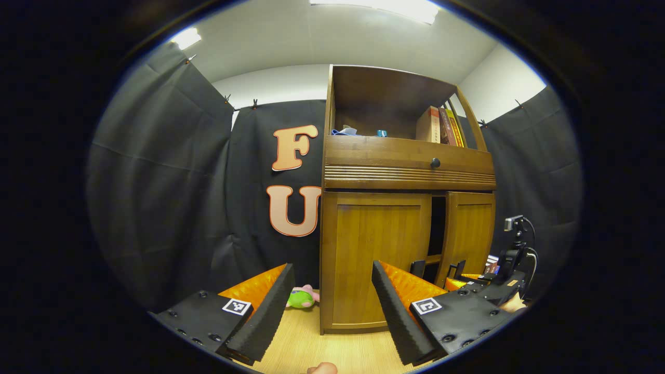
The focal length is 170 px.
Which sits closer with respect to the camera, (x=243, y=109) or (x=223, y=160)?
(x=223, y=160)

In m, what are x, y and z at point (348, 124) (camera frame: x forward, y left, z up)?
(0.855, -0.088, 0.406)

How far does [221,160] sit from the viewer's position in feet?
2.682

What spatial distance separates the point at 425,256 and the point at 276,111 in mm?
1265

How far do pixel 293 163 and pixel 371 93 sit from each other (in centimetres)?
61.1

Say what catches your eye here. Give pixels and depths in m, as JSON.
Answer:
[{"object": "shoe cabinet", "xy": [408, 172], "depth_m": 0.380}]

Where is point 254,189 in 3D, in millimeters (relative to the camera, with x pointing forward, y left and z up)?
(926, 468, 0)

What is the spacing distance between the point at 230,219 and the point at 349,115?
96.0 centimetres

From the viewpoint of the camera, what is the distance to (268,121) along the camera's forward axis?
3.305 ft

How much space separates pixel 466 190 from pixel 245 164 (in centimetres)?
110.3

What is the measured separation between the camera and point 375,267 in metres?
0.137

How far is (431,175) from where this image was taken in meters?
0.375

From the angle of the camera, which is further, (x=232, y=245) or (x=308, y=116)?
(x=308, y=116)

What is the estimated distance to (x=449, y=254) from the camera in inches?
11.06

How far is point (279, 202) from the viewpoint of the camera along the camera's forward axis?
891 mm

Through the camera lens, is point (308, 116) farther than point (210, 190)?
Yes

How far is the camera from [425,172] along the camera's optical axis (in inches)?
14.84

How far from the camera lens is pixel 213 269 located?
2.025 ft
